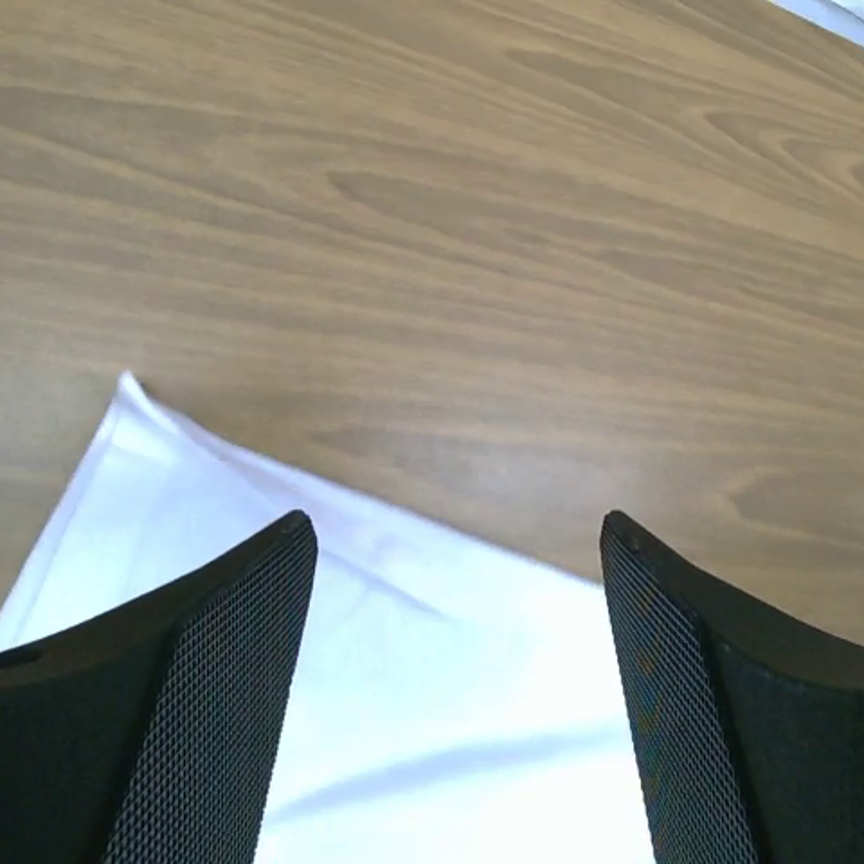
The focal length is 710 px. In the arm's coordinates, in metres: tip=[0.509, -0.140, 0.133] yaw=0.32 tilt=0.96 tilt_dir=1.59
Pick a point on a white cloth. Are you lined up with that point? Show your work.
White cloth: at (456, 720)
Where the gripper would land if lowered vertically: (344, 501)
Error right in the image ≈ 0.043 m
Error up in the image ≈ -0.086 m
Image right, in the arm's axes = (cos(yaw), sin(yaw)) = (cos(0.32), sin(0.32)) = (0.949, 0.315)
Image up, in the arm's axes = (-sin(yaw), cos(yaw)) = (-0.315, 0.949)
Move = error right × image right + error up × image up = 0.043 × (0.949, 0.315) + (-0.086) × (-0.315, 0.949) = (0.068, -0.068) m
New position = tip + move = (0.509, -0.140) + (0.068, -0.068) = (0.577, -0.208) m
Length of the move = √(0.068² + (-0.068)²) = 0.096 m
Lined up (within 0.02 m)? 0.096 ≥ 0.02, so no
